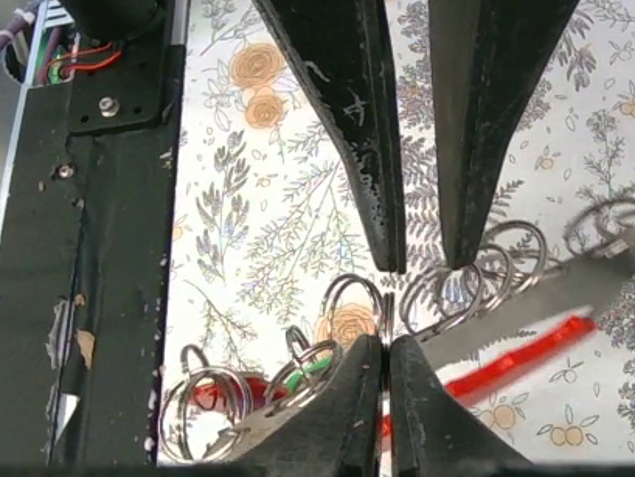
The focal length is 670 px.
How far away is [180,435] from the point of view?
15.30 inches

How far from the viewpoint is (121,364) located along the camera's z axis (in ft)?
1.368

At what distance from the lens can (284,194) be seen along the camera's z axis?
439 mm

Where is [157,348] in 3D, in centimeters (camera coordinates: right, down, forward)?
(-9.5, 6.7, 41.5)

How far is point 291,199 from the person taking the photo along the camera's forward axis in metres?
0.437

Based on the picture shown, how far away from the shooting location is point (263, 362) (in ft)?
1.295

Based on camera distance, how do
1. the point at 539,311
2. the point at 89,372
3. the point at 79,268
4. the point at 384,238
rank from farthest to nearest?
the point at 79,268 > the point at 89,372 > the point at 539,311 > the point at 384,238

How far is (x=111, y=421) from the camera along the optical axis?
402 millimetres

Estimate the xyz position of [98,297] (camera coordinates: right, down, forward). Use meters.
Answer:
(-0.138, 0.038, 0.442)

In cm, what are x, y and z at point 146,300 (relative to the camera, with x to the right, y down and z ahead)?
(-10.5, 3.9, 43.1)

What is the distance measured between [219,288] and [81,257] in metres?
0.101

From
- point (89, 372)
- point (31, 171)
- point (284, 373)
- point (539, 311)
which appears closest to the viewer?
point (539, 311)

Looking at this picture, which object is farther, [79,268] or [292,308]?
[79,268]

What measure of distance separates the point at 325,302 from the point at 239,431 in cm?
8.8

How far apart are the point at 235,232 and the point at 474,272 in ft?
0.505

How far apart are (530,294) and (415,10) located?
22.6 cm

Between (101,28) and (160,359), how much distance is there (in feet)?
0.820

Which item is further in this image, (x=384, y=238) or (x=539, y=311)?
(x=539, y=311)

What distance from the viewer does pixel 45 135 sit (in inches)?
20.00

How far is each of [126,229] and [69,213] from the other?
45 mm

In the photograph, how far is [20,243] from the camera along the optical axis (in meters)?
0.471

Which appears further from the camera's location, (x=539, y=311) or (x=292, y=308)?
(x=292, y=308)

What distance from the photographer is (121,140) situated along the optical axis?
0.490 metres
